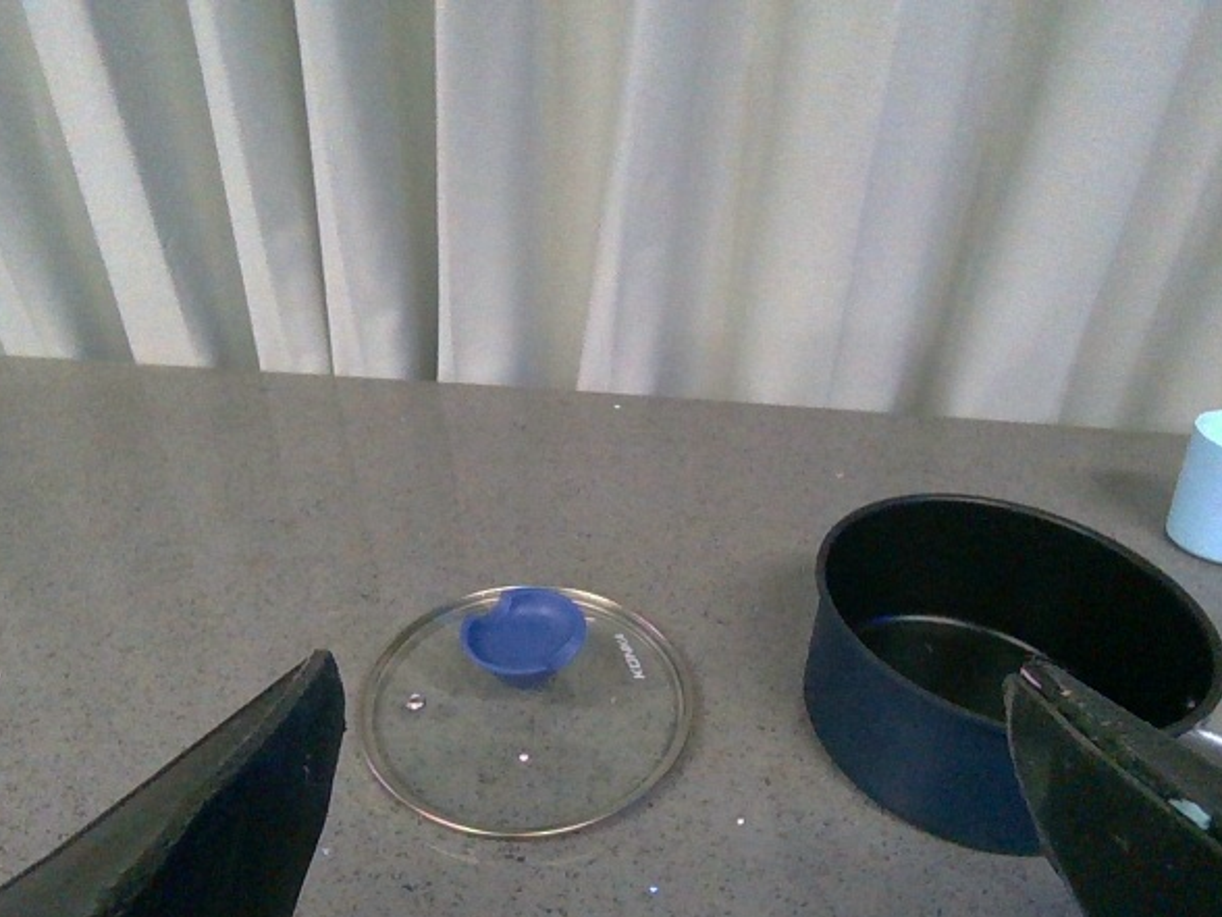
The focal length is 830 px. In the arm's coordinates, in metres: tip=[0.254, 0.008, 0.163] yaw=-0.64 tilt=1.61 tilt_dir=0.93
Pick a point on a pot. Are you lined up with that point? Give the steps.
Pot: at (946, 591)
Spot straight below the gripper: below the image
Error right in the image: about 0.199 m
Error up in the image: about 0.313 m
Image right, in the arm's axes = (cos(yaw), sin(yaw)) = (cos(-0.64), sin(-0.64)) = (0.802, -0.597)
Image up, in the arm's axes = (-sin(yaw), cos(yaw)) = (0.597, 0.802)
Move = error right * image right + error up * image up = 0.199 * (0.802, -0.597) + 0.313 * (0.597, 0.802) = (0.346, 0.132) m
Goal = tip + move = (0.254, 0.008) + (0.346, 0.132) = (0.600, 0.140) m
Length of the move = sqrt(0.346^2 + 0.132^2) = 0.370 m
Lined up (within 0.02 m)? 0.370 >= 0.02, so no
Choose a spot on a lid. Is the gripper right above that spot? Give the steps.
Lid: at (524, 712)
Spot straight below the gripper: below the image
Error right in the image: about -0.036 m
Error up in the image: about 0.244 m
Image right, in the arm's axes = (cos(yaw), sin(yaw)) = (cos(-0.64), sin(-0.64)) = (0.802, -0.597)
Image up, in the arm's axes = (-sin(yaw), cos(yaw)) = (0.597, 0.802)
Move = error right * image right + error up * image up = -0.036 * (0.802, -0.597) + 0.244 * (0.597, 0.802) = (0.117, 0.217) m
Goal = tip + move = (0.254, 0.008) + (0.117, 0.217) = (0.371, 0.225) m
Length of the move = sqrt(0.117^2 + 0.217^2) = 0.247 m
Lined up (within 0.02 m)? 0.247 >= 0.02, so no
